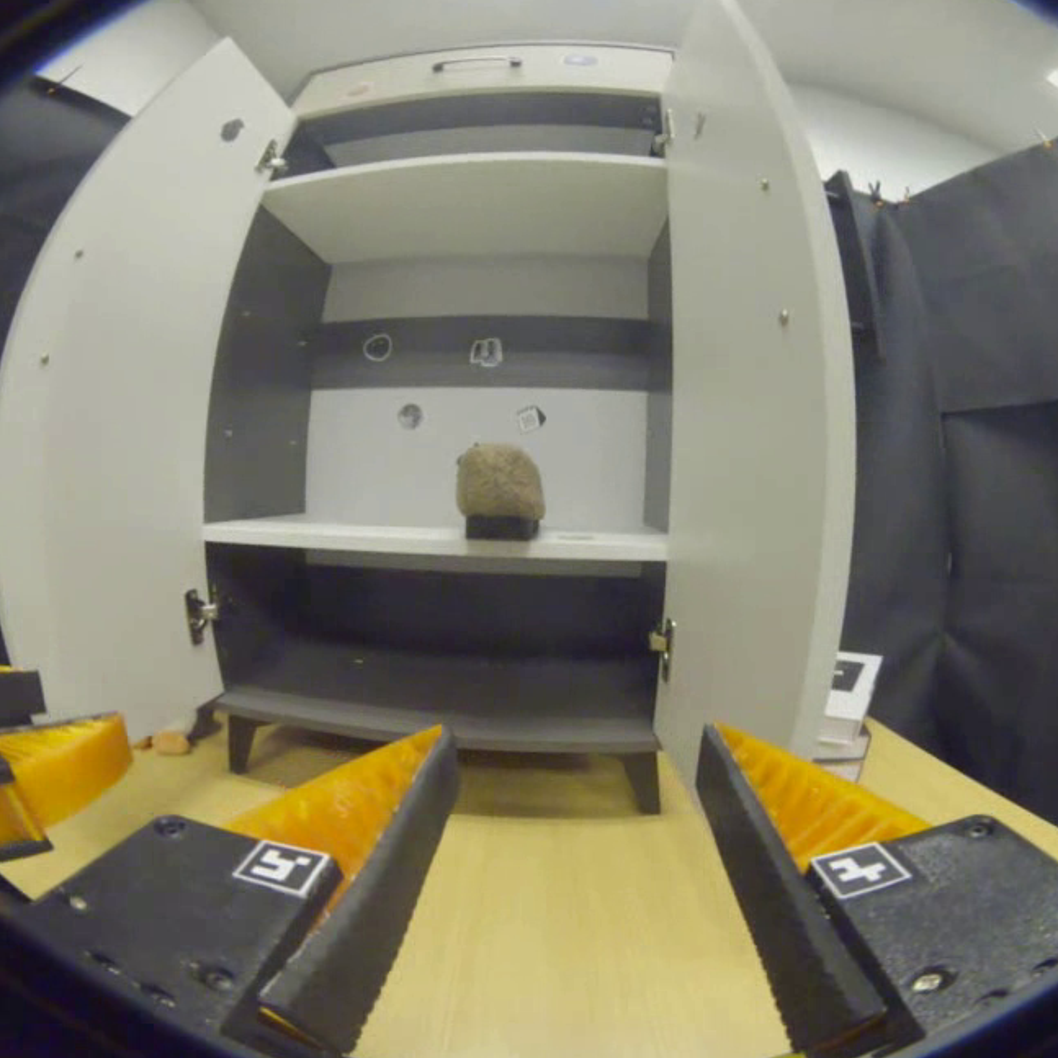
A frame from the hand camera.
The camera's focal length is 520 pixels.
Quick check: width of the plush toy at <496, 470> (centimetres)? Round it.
7
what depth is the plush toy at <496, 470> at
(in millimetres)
408
